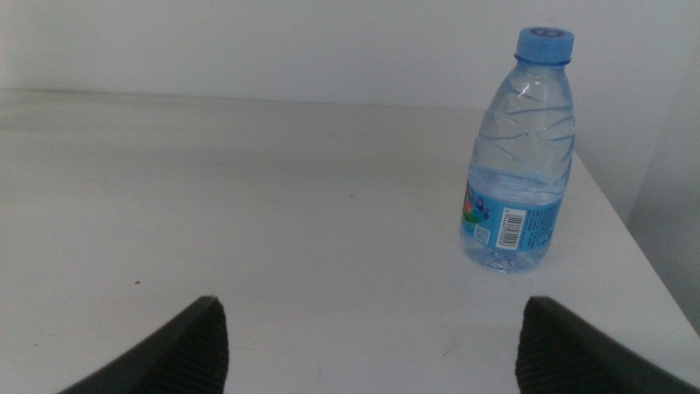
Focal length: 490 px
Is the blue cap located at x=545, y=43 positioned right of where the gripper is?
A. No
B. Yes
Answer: B.
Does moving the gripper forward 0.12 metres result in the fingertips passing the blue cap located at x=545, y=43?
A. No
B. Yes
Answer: A.
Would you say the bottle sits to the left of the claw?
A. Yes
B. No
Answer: B.
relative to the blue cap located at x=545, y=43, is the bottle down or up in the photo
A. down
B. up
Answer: A.
